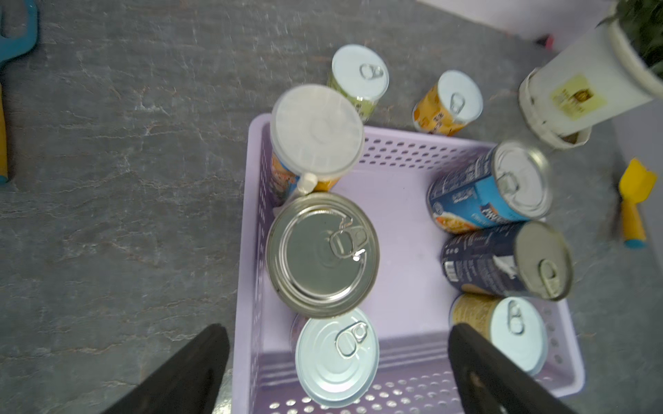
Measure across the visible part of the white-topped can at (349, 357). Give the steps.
Physical span ≈ 7.5 cm
Opposite edges: (296, 370), (379, 350)
Span in pixels = sqrt((379 - 296)^2 + (370 - 350)^2) = 85 px
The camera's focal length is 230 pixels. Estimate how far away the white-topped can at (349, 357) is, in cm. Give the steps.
Depth = focal length * physical span / span in pixels = 230 * 7.5 / 85 = 20.3 cm
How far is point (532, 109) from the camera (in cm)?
43.8
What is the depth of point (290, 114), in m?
0.156
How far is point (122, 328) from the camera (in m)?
0.217
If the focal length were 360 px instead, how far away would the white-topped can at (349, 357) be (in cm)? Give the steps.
Depth = focal length * physical span / span in pixels = 360 * 7.5 / 85 = 31.8 cm
